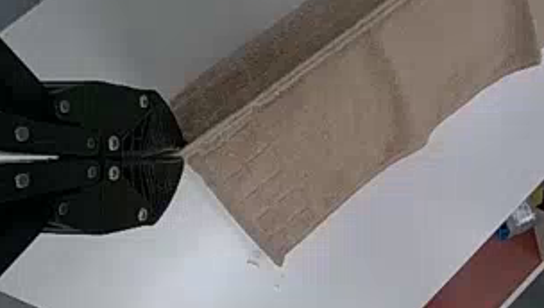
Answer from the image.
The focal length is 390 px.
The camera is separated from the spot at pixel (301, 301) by 18.2 in.
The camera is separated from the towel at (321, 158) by 15.4 in.
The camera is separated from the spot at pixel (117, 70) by 11.4 in.
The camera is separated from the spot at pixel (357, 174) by 16.5 in.
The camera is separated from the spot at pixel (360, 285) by 19.7 in.
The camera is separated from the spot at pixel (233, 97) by 12.3 in.
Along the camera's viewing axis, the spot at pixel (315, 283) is 18.2 in out.
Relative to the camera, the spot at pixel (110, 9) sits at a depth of 10.8 in.
